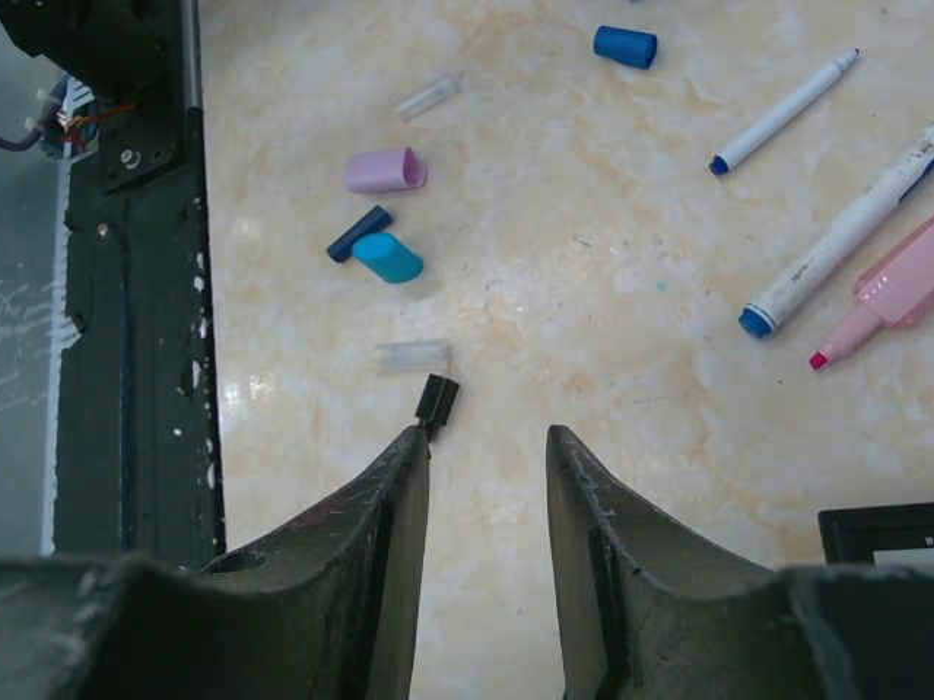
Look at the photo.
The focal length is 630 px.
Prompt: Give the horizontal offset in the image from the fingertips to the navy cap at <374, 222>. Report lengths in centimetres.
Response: left 6.9 centimeters

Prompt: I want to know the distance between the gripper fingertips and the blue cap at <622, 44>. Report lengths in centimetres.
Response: 26.1 centimeters

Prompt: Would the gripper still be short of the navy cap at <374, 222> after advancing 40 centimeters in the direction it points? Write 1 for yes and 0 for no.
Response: 0

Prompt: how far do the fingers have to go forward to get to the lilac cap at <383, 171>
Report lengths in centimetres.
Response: 22.3 centimeters

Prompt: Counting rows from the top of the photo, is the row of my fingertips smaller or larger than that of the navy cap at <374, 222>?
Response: larger

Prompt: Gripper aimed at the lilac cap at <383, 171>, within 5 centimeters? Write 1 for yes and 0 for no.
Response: 0

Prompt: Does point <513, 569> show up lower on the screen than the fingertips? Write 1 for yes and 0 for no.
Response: 1

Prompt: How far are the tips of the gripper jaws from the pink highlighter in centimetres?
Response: 20.4 centimeters

